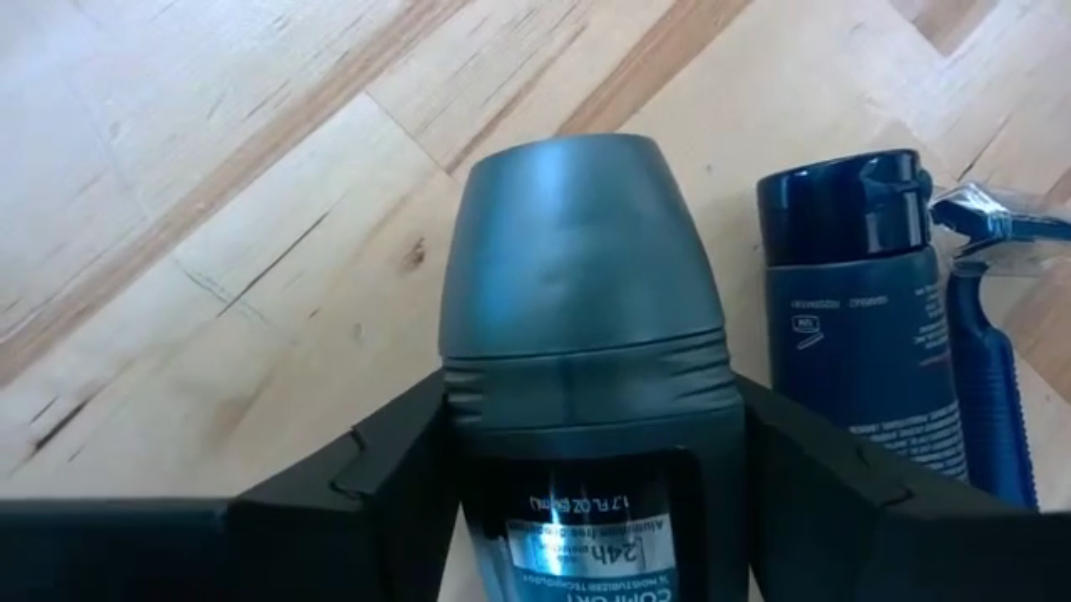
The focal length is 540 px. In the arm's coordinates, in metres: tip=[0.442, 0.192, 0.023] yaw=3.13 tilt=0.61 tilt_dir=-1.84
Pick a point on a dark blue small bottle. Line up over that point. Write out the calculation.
Dark blue small bottle: at (854, 310)
Spot straight below the gripper: (588, 399)
Error right in the picture ≈ 0.041 m
Error up in the picture ≈ 0.012 m
Picture right, in the arm's axes = (cos(yaw), sin(yaw)) = (cos(3.13), sin(3.13)) = (-1.000, 0.012)
Picture up, in the arm's axes = (-sin(yaw), cos(yaw)) = (-0.012, -1.000)
Move = error right × picture right + error up × picture up = 0.041 × (-1.000, 0.012) + 0.012 × (-0.012, -1.000) = (-0.041, -0.012) m
Target = tip + move = (0.442, 0.192) + (-0.041, -0.012) = (0.401, 0.180) m
Distance to move = √((-0.041)² + (-0.012)²) = 0.043 m
Lined up before the move (within 0.02 m)? 0.043 ≥ 0.02, so no
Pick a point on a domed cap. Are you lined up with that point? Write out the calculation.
Domed cap: at (579, 251)
Spot straight below the gripper: (588, 399)
Error right in the picture ≈ -0.010 m
Error up in the picture ≈ 0.018 m
Picture right, in the arm's axes = (cos(yaw), sin(yaw)) = (cos(3.13), sin(3.13)) = (-1.000, 0.012)
Picture up, in the arm's axes = (-sin(yaw), cos(yaw)) = (-0.012, -1.000)
Move = error right × picture right + error up × picture up = -0.010 × (-1.000, 0.012) + 0.018 × (-0.012, -1.000) = (0.010, -0.018) m
Target = tip + move = (0.442, 0.192) + (0.010, -0.018) = (0.452, 0.174) m
Distance to move = √(0.010² + (-0.018)²) = 0.021 m
Lined up (within 0.02 m)? 0.021 ≥ 0.02, so no
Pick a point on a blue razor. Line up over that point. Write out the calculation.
Blue razor: at (988, 362)
Spot straight below the gripper: (588, 399)
Error right in the picture ≈ 0.085 m
Error up in the picture ≈ 0.007 m
Picture right, in the arm's axes = (cos(yaw), sin(yaw)) = (cos(3.13), sin(3.13)) = (-1.000, 0.012)
Picture up, in the arm's axes = (-sin(yaw), cos(yaw)) = (-0.012, -1.000)
Move = error right × picture right + error up × picture up = 0.085 × (-1.000, 0.012) + 0.007 × (-0.012, -1.000) = (-0.085, -0.006) m
Target = tip + move = (0.442, 0.192) + (-0.085, -0.006) = (0.357, 0.186) m
Distance to move = √((-0.085)² + (-0.006)²) = 0.085 m
Lined up before the move (within 0.02 m)? 0.085 ≥ 0.02, so no
